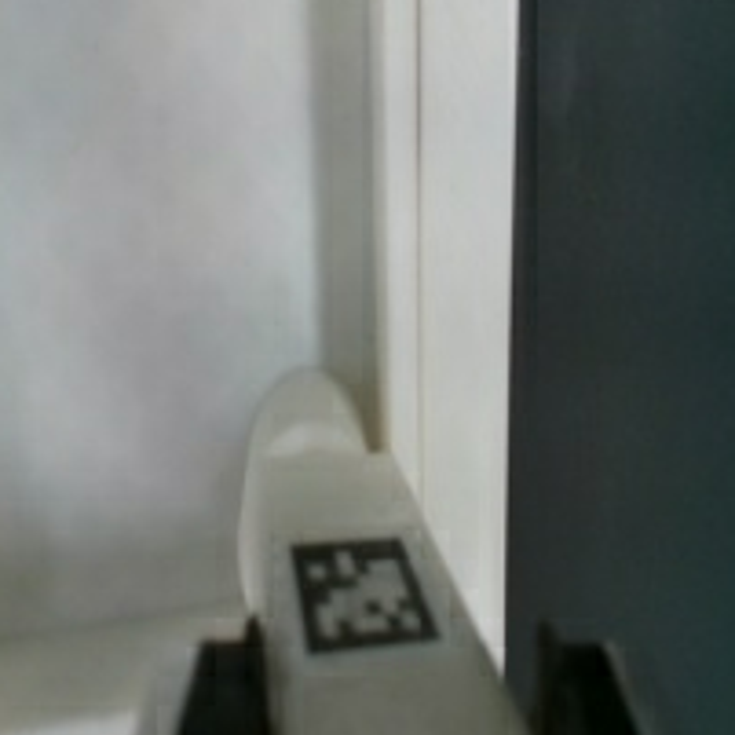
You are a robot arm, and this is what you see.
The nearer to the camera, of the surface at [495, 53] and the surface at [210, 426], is the surface at [495, 53].
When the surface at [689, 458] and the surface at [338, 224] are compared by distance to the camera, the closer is the surface at [338, 224].
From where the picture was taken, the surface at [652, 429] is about 17 cm away.
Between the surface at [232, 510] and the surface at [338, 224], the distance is 5 cm.
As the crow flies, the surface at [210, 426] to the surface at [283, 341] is 2 cm.
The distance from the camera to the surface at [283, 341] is 15 cm.
